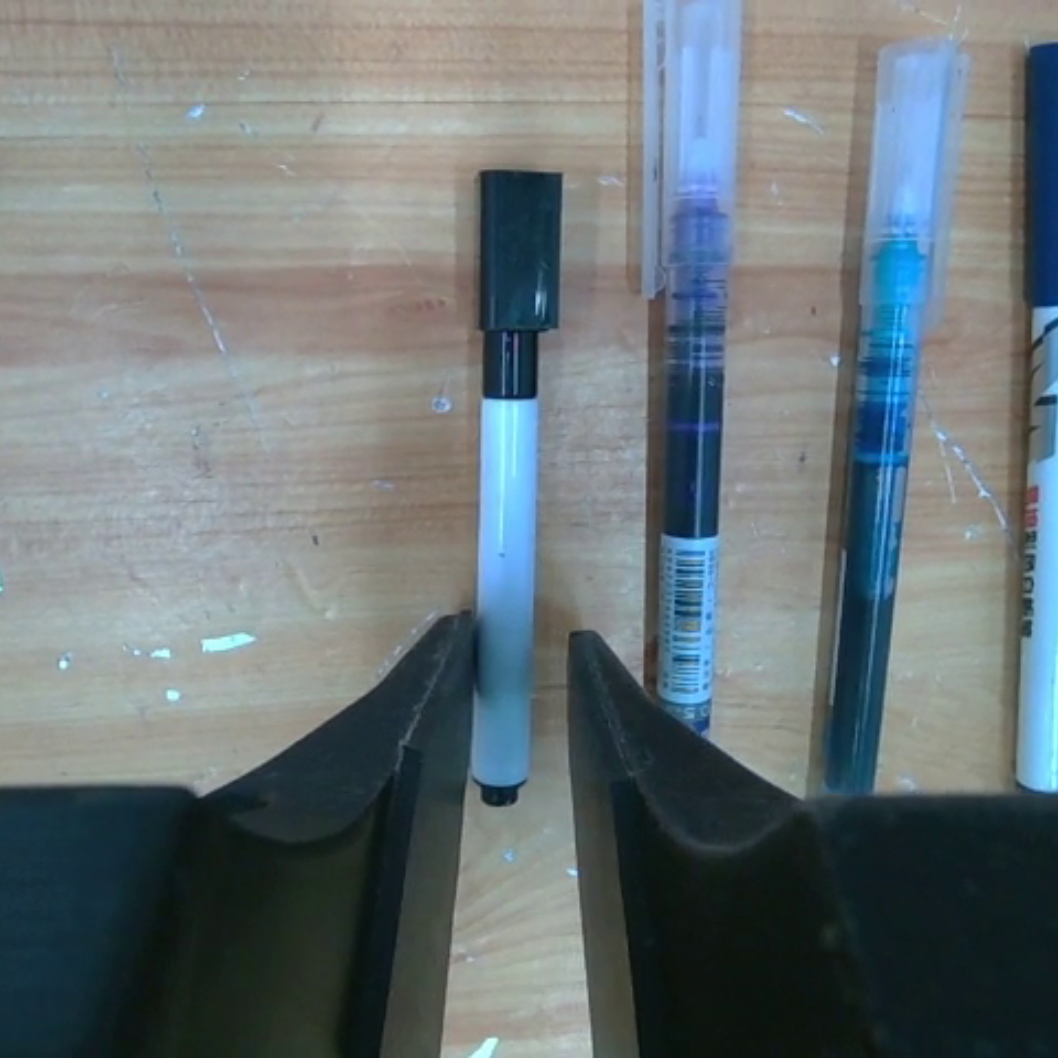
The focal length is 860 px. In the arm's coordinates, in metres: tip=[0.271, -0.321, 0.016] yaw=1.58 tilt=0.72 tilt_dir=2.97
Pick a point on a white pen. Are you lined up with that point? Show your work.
White pen: at (505, 554)
Spot straight below the gripper: (514, 644)
Gap right in the picture ≈ -0.002 m
Gap up in the picture ≈ 0.017 m
Picture right, in the arm's axes = (cos(yaw), sin(yaw)) = (cos(1.58), sin(1.58)) = (-0.009, 1.000)
Picture up, in the arm's axes = (-sin(yaw), cos(yaw)) = (-1.000, -0.009)
Move = gap right * picture right + gap up * picture up = -0.002 * (-0.009, 1.000) + 0.017 * (-1.000, -0.009) = (-0.017, -0.002) m
New position = tip + move = (0.271, -0.321) + (-0.017, -0.002) = (0.254, -0.323) m
Length of the move = sqrt((-0.017)^2 + (-0.002)^2) = 0.017 m
Lined up (within 0.02 m)? 0.017 < 0.02, so yes
